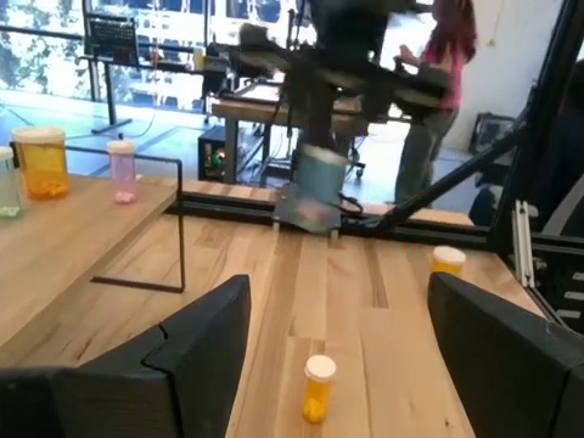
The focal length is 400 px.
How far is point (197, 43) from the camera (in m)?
3.999
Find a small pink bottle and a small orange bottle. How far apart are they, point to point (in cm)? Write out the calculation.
Small pink bottle: at (119, 147), depth ≈ 39.3 cm
Small orange bottle: at (319, 366), depth ≈ 34.9 cm
Difference across the image ≈ 28.3 cm
Depth difference = 39.3 - 34.9 = 4.4 cm
Straight-line distance = √(difference across the image² + depth difference²) = √(28.3² + 4.4²) = 28.6 cm
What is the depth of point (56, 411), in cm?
3.6
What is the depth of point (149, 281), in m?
0.541
